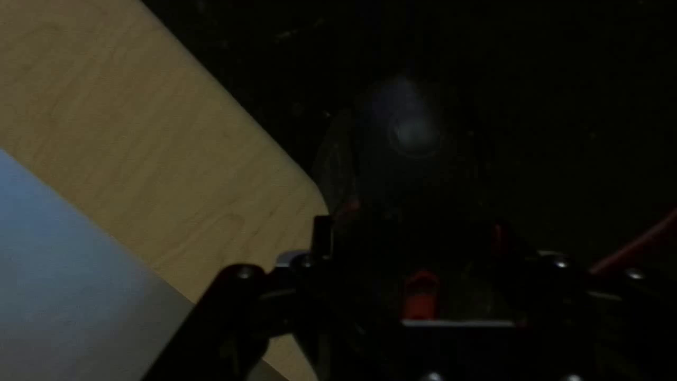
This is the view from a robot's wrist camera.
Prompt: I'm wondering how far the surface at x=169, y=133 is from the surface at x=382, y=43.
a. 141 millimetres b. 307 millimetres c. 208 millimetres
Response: a.

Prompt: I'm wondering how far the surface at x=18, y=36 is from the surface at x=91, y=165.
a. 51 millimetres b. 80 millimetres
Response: b.

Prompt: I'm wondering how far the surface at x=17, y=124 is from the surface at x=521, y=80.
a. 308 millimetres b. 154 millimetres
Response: a.

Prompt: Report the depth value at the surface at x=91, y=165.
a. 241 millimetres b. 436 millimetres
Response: a.

